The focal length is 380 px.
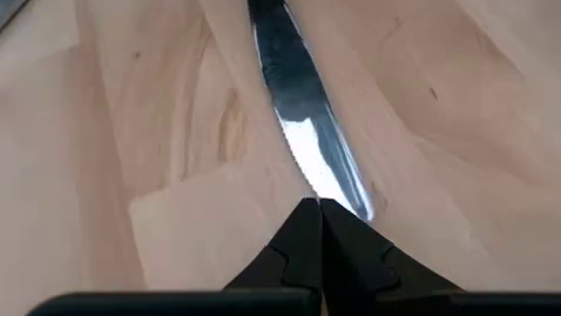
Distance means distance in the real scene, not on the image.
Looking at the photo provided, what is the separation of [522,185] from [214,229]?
0.095 metres

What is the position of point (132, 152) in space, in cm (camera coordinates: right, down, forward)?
(-5.2, -0.2, 13.3)

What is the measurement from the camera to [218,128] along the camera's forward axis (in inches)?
5.28

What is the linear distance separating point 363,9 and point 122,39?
0.101 metres

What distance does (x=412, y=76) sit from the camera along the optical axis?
137 millimetres

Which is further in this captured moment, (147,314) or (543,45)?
(543,45)

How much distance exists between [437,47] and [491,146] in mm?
44

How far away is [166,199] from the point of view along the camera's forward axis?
123mm

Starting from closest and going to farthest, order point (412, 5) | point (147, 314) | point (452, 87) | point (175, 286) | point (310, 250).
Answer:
point (147, 314)
point (310, 250)
point (175, 286)
point (452, 87)
point (412, 5)

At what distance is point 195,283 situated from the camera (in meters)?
0.110

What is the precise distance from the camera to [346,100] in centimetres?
13.5

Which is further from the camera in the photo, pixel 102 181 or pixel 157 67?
pixel 157 67

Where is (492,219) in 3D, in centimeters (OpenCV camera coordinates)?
(6.2, 1.8, 11.1)

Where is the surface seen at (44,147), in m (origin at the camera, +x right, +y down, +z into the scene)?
(-0.085, -0.004, 0.137)

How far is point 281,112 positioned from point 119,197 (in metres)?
0.061

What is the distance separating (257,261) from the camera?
70 millimetres

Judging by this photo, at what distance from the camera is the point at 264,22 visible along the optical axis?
153mm

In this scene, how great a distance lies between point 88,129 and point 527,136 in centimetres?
15.2

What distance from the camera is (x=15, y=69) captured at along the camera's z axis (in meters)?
0.157

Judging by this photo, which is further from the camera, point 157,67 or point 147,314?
point 157,67

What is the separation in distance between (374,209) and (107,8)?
145 millimetres

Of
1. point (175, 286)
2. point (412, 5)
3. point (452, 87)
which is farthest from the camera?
point (412, 5)

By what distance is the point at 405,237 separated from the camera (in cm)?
11.0
